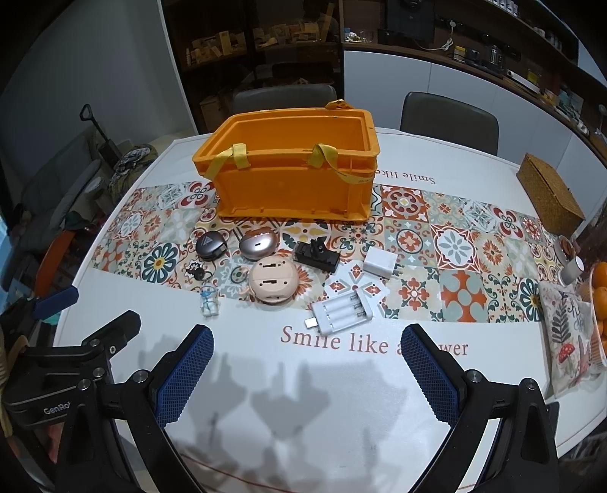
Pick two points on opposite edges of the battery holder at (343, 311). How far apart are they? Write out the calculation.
True span: about 4.9 cm
Opposite edges: (332, 297), (344, 329)
Span in the image = sqrt((344 - 332)^2 + (329 - 297)^2) = 34 px
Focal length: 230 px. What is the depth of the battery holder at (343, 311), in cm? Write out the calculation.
Distance = focal length * true span / span in the image = 230 * 4.9 / 34 = 33.1 cm
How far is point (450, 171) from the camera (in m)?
0.492
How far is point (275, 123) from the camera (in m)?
0.422
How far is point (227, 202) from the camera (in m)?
0.406
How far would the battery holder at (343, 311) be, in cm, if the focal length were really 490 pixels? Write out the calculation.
Distance = focal length * true span / span in the image = 490 * 4.9 / 34 = 70.6 cm
